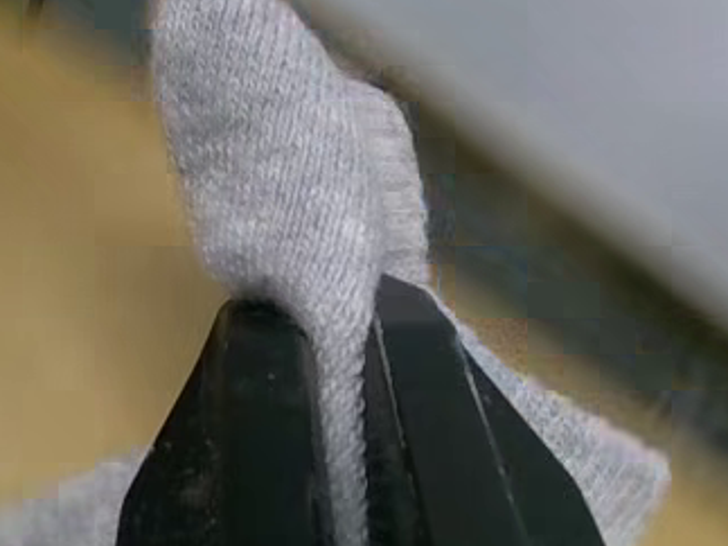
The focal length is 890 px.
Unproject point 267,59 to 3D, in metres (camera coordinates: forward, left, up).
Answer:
(0.096, 0.011, 0.024)

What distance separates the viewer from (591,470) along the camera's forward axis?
10.4 centimetres

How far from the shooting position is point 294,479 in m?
0.064

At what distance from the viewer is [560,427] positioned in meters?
0.106

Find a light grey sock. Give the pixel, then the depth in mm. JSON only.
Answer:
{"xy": [276, 120], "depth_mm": 94}

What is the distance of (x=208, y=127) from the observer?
0.310ft

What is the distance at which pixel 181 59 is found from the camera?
0.312 ft

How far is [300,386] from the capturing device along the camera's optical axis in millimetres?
72

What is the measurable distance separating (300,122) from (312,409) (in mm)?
36

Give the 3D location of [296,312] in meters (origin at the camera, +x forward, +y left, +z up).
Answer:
(0.081, 0.006, -0.004)

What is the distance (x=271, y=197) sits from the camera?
3.51 inches

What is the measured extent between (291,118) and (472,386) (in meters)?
0.036

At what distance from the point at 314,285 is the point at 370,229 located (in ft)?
0.036

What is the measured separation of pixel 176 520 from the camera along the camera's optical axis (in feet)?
0.208
